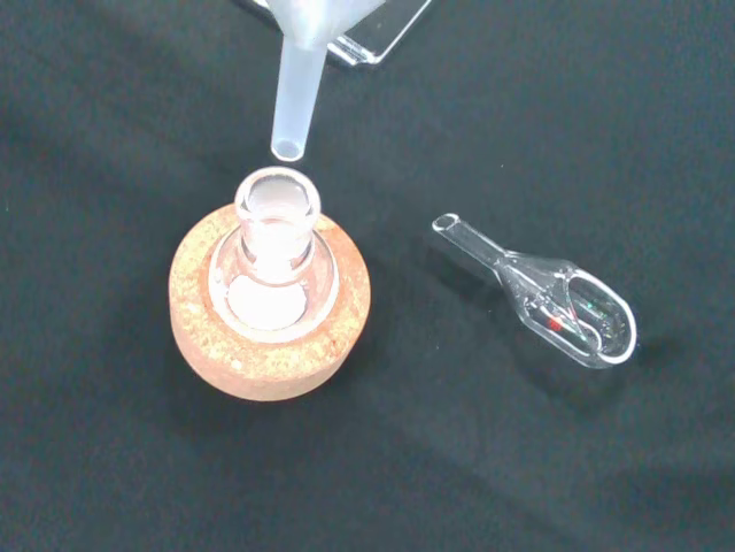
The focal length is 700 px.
Q1. For my depth test, please say which of point 482,444 and the small round-bottom flask near 273,258 is the farther object.
A1. point 482,444

Q2. Let me know the depth of point 595,361. I need it in cm. Number only.
A2. 32

Q3. Of point 705,405 and point 364,286, which is a longer way from the camera?
A3. point 705,405

Q4. Please determine how far apart point 405,489 and the small round-bottom flask near 273,258 are. I need it in cm. Number only.
A4. 11

Q5. Guess how far point 405,489 is from the lens. I need it in cm. Number only.
A5. 28

Q6. Find the depth of point 148,338. I need it in cm. Number only.
A6. 28

